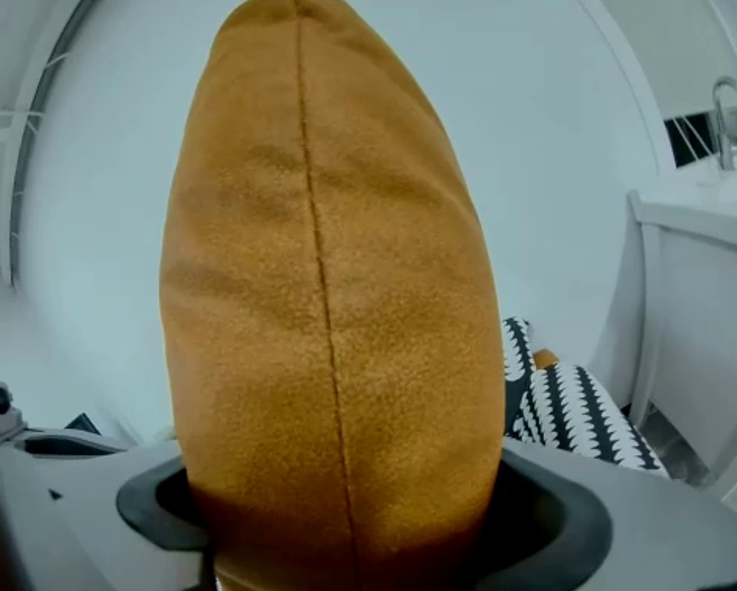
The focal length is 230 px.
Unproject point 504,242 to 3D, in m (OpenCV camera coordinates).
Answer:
(0.296, -0.119, 0.483)

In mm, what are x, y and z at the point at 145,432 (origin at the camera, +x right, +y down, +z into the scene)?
(-1491, 890, 1018)

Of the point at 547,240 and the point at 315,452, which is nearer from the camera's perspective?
the point at 315,452

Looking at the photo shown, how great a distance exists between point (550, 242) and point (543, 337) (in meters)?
0.239

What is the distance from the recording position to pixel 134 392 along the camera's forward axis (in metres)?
0.869

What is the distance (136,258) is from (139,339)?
37.6 cm

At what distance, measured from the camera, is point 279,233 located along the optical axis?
0.054m

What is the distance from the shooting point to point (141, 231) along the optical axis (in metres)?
0.570

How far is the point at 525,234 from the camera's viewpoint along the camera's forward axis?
0.471 m

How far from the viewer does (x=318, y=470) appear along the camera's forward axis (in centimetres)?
4.6

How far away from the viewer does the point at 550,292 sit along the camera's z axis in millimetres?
499

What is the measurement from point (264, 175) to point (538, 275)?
23.93 inches

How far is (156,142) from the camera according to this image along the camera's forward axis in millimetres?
478

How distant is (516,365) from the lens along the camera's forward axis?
1.543 ft

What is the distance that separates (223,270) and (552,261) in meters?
0.633

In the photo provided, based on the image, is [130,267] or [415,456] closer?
[415,456]

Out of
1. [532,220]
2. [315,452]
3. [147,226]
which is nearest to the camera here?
[315,452]

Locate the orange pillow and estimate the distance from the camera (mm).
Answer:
(331, 312), 52 mm
